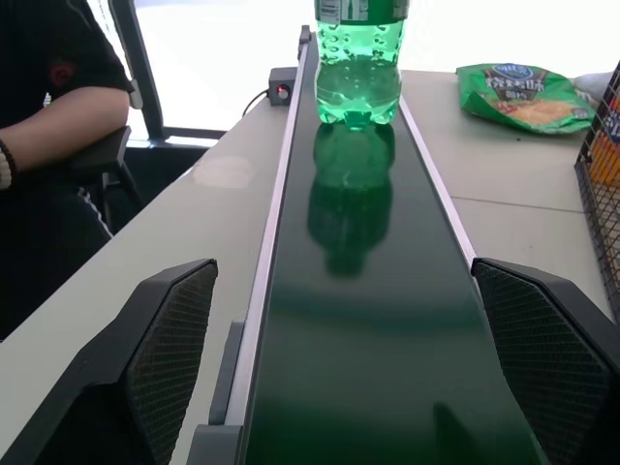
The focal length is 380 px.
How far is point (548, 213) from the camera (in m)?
0.310
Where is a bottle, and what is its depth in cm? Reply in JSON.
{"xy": [358, 58], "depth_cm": 24.8}
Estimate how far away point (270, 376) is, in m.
0.124
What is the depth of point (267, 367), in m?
0.127
